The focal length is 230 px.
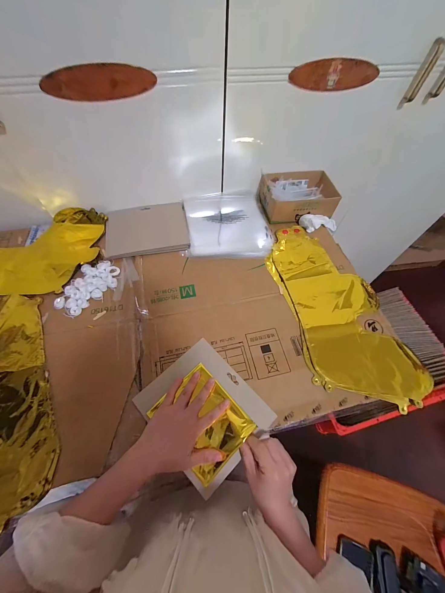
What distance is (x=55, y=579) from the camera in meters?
0.253

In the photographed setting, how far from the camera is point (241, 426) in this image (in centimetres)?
36.6

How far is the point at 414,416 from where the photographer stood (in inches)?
48.65

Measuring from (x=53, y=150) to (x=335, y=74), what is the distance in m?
0.624

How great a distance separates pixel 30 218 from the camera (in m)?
0.997

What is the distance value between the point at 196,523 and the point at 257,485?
100mm

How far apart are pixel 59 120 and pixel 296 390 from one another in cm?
72.1

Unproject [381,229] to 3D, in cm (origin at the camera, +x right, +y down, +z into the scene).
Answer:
(85.8, -36.1, 123.4)

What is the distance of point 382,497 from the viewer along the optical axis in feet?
2.016

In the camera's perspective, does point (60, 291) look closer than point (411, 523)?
Yes

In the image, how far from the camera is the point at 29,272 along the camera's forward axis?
512 mm

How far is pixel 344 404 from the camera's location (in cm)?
40.6

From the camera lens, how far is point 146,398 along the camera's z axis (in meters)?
0.400

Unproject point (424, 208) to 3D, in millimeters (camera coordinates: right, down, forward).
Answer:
(924, -402, 1046)

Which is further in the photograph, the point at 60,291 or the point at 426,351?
the point at 426,351

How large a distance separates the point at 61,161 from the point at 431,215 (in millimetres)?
1404

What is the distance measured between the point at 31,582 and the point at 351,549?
26.47 inches

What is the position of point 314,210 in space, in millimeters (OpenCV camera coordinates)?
(247, -231, 616)

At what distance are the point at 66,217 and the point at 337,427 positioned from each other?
0.912 meters

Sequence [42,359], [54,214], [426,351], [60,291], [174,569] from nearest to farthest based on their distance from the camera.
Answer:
[174,569] < [42,359] < [60,291] < [54,214] < [426,351]

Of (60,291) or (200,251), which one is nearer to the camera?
(60,291)

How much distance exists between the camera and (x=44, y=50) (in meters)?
0.426

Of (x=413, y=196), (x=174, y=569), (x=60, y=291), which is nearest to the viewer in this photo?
(x=174, y=569)
